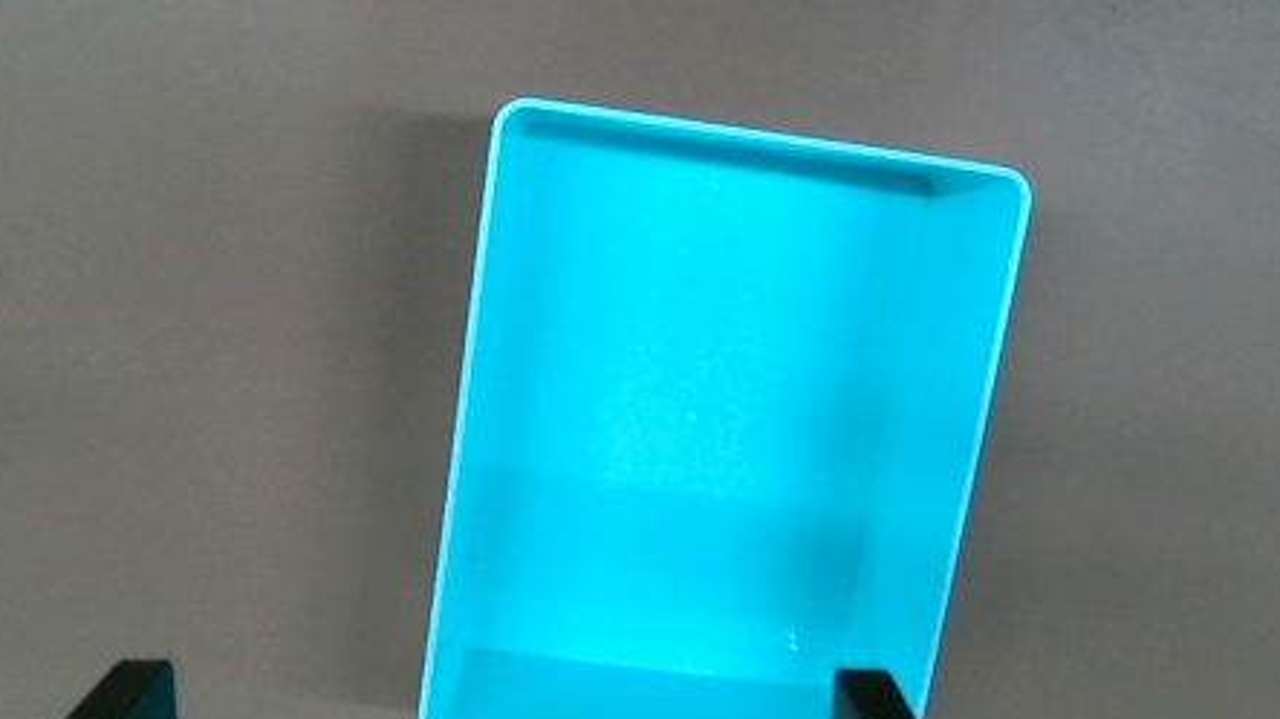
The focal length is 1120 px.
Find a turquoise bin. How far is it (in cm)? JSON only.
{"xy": [738, 327], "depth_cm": 60.6}
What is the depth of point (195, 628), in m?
0.625
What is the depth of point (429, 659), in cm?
52.7
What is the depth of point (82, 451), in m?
0.605
